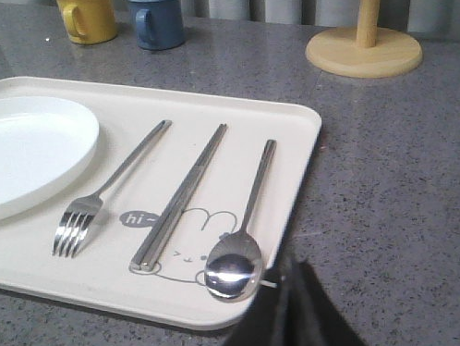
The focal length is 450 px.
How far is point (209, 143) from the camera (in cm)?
42.2
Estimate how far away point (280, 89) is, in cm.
52.0
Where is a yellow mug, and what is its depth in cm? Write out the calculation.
Location: (84, 2)
Edge pixels: (62, 16), (112, 8)
Size in the image = √((112 - 62)² + (16 - 8)²) = 51 px
Actual size ≈ 6.7 cm
Depth = focal length × actual size / size in the image = 450 × 6.7 / 51 = 59.1 cm
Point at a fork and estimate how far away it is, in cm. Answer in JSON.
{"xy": [82, 210], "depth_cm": 33.4}
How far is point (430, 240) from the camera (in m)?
0.325
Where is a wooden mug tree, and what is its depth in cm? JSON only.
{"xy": [368, 50], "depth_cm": 57.6}
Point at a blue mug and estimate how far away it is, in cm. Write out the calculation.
Location: (153, 4)
Edge pixels: (132, 19), (181, 14)
Size in the image = √((181 - 132)² + (19 - 14)²) = 49 px
Actual size ≈ 6.5 cm
Depth = focal length × actual size / size in the image = 450 × 6.5 / 49 = 59.7 cm
